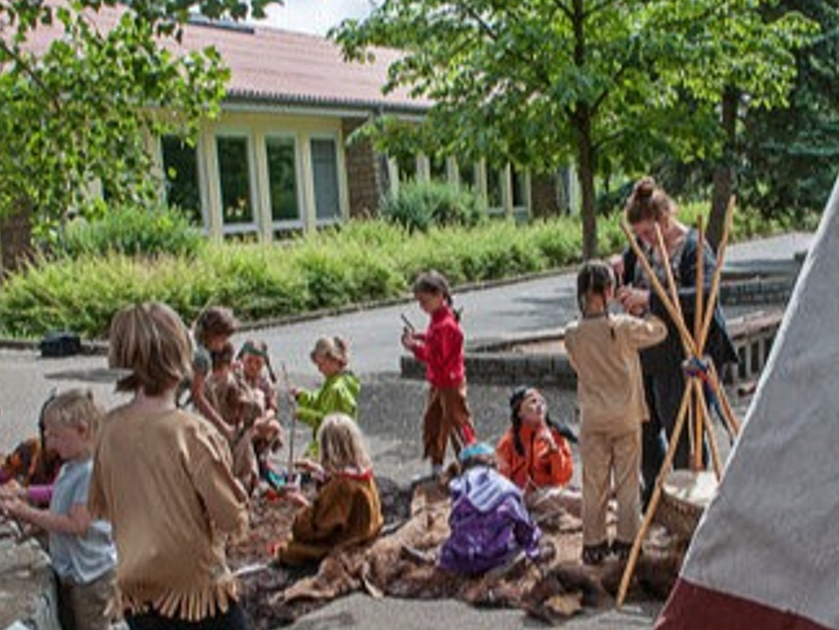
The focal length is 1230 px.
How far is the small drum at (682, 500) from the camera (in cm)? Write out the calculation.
Edge pixels: (710, 471), (674, 537)
Actual span ~ 35.1 cm
Apparent span = sqrt((710 - 674)**2 + (537 - 471)**2) = 75 px
Distance = focal length * actual span / apparent span = 1230 * 35.1 / 75 = 575.6 cm
